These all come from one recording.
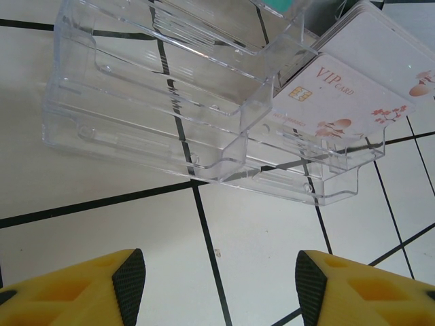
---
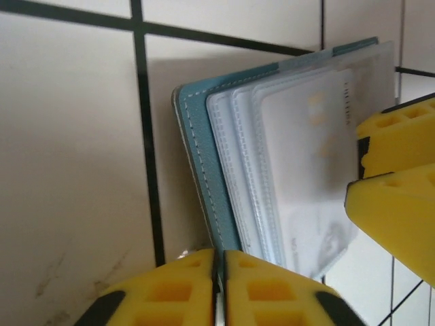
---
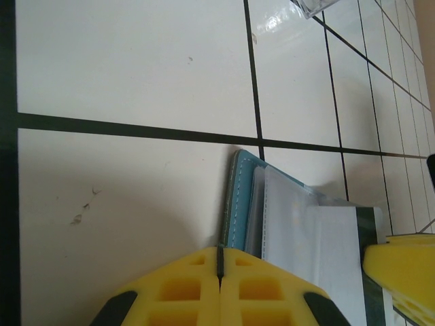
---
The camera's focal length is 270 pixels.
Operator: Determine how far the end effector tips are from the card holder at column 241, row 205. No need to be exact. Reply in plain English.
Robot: The separation between the fingertips and the card holder at column 241, row 205 measures 3 centimeters.
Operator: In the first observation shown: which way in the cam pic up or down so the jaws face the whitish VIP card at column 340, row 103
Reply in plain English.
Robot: To point straight at the whitish VIP card at column 340, row 103, the robot's hand shifts in its camera picture up.
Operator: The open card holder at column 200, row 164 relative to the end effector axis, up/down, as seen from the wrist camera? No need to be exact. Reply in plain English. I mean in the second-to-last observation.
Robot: The gripper's vertical error to the open card holder at column 200, row 164, expressed in its own frame, is 3 centimeters up.
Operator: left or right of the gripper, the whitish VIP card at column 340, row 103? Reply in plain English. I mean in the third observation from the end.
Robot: The whitish VIP card at column 340, row 103 is positioned to the gripper's right.
